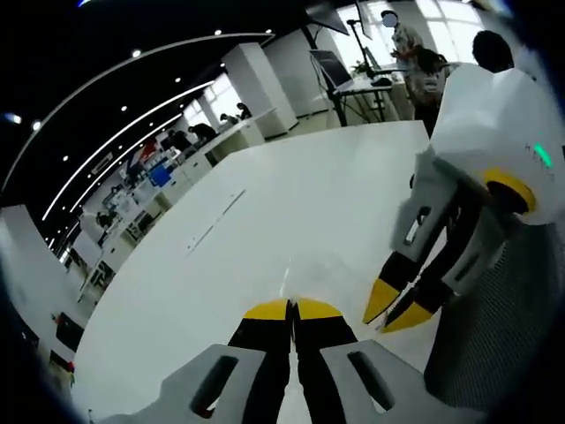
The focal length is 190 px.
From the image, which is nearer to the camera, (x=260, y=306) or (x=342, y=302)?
(x=260, y=306)

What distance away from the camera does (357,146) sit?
54.7cm

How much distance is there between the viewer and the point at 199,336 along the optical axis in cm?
25.8

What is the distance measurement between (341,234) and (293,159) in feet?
1.394

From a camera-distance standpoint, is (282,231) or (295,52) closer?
(282,231)

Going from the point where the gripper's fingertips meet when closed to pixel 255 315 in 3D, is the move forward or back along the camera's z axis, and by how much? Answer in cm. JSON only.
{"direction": "back", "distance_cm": 4.2}

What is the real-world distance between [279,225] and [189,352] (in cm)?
32.9

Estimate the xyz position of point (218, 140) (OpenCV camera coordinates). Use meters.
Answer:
(-1.184, -1.220, 2.876)

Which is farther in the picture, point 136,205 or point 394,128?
point 136,205

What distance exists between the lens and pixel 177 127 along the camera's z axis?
5633mm

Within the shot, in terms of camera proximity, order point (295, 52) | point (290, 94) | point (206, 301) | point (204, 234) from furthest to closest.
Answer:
point (290, 94)
point (295, 52)
point (204, 234)
point (206, 301)

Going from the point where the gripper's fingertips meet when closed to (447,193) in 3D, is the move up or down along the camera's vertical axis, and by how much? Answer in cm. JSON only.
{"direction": "up", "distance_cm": 6.2}

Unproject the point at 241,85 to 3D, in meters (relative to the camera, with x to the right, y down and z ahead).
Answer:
(-1.197, -3.273, 3.907)

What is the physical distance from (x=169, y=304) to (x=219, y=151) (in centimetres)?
353.6

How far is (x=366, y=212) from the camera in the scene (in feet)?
1.080

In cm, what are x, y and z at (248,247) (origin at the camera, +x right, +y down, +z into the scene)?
(-8.6, 7.6, 39.6)

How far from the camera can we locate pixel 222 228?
0.511 metres

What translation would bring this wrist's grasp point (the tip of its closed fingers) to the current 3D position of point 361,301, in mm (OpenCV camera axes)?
(100, 67, 89)

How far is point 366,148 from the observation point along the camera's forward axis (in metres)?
0.507

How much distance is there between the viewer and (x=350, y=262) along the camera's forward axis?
0.876ft

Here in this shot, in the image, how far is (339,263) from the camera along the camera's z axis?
0.904 feet

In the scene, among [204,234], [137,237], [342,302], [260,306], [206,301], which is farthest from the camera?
[137,237]

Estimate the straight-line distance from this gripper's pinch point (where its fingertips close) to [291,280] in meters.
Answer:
0.175

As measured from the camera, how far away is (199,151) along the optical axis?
9.522 ft

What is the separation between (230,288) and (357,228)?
25.9 centimetres

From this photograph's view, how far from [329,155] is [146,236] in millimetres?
1020

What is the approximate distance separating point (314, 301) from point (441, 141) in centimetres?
10.5
